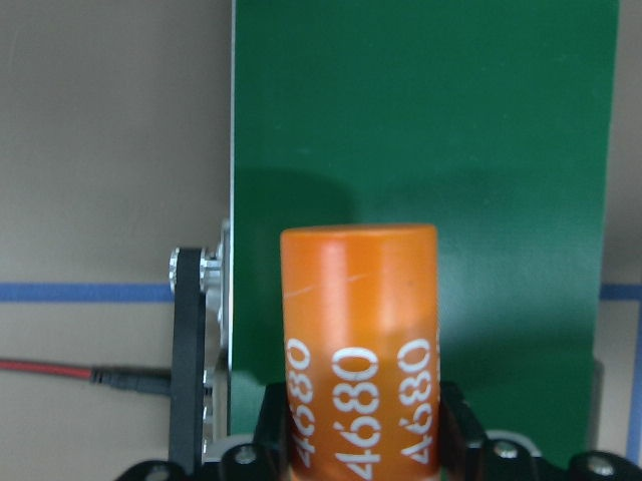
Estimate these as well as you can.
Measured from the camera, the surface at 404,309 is 111 mm away.
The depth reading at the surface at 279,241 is 172 mm.
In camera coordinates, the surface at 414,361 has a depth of 114 mm.
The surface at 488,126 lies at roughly 176 mm from the camera.
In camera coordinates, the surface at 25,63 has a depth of 221 mm.
